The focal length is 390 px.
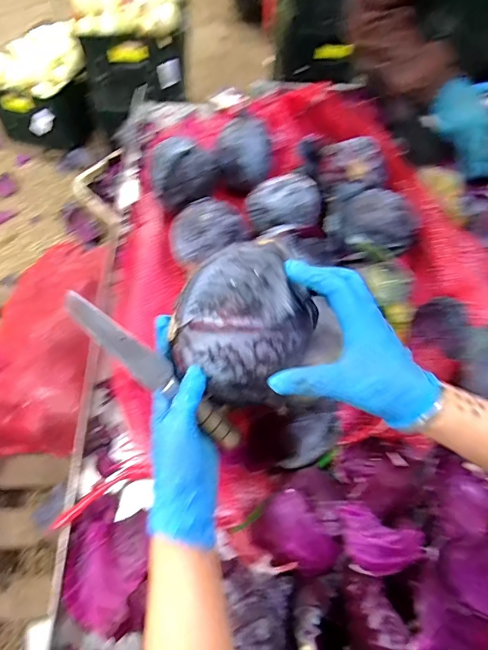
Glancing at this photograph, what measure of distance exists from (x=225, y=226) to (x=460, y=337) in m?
0.373

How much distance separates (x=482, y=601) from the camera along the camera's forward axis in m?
0.375

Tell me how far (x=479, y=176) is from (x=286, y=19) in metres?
1.153

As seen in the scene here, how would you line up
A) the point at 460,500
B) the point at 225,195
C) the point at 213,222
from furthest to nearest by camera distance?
the point at 225,195
the point at 213,222
the point at 460,500

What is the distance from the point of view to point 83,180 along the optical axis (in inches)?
58.10

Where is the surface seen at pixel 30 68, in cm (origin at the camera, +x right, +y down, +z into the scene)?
(-94.0, -112.9, 173.3)

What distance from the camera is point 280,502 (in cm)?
41.8

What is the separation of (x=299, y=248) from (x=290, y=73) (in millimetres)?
1371

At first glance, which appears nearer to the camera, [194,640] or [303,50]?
[194,640]

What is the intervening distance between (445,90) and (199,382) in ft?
2.335

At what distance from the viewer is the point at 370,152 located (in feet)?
2.126

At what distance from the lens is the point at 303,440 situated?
1.618 feet

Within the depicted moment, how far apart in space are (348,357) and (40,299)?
113.6 centimetres

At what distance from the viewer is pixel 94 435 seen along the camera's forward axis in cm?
51.5

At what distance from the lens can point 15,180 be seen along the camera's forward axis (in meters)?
1.793

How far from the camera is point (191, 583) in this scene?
301 mm

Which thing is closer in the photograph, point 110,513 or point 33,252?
point 110,513

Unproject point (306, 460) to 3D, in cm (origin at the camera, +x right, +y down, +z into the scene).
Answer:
(7.7, 16.6, 48.3)

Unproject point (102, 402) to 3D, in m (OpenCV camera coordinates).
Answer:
(-0.196, 0.107, 0.548)

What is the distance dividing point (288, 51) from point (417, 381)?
63.99 inches

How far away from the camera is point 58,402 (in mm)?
1015

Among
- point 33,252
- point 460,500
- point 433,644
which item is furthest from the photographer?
point 33,252
